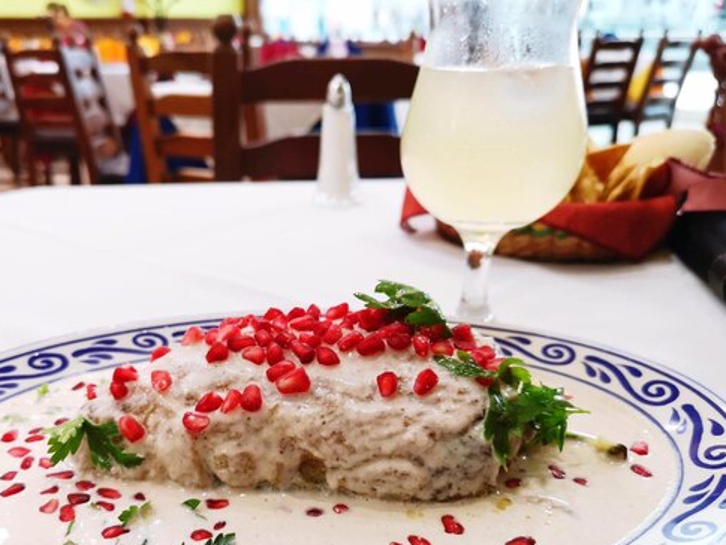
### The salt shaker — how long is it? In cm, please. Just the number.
10.4

